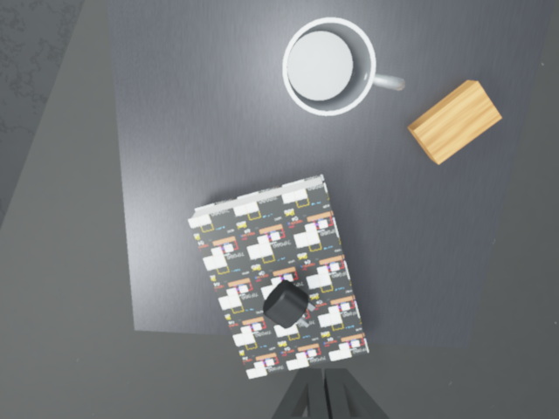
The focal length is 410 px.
Is the mug near (332, 67) nearer to the point the photo was taken from than the spot at pixel (1, 133)?
Yes.
Is the charger near (287, 305) nearer to the point the photo was taken from than the spot at pixel (192, 297)?
Yes.
Is the spot at pixel (9, 84) nearer to the point the photo was taken from than the block near (454, 121)?
No.
